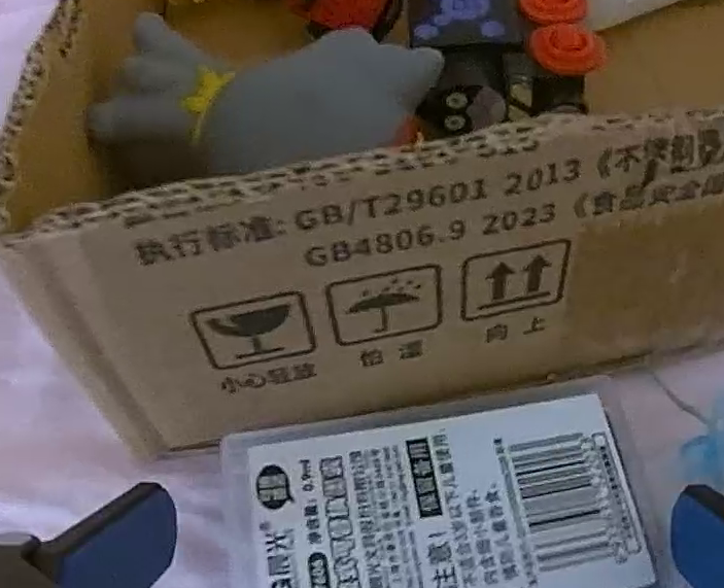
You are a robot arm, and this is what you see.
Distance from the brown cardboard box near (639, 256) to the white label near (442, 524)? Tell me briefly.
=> 2.6 inches or so.
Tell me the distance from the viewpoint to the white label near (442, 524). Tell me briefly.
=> I'd say 5.8 inches.
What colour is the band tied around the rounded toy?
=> Yellow.
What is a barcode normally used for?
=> A barcode is normally scanned to identify a product, such as at a shop checkout.
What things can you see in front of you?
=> I can see an open cardboard box holding a soft-looking toy and other small items, and a clear plastic case with a printed label.
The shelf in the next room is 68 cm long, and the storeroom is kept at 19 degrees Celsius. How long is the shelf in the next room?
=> 68 cm.
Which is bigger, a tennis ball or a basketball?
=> A basketball is bigger than a tennis ball.
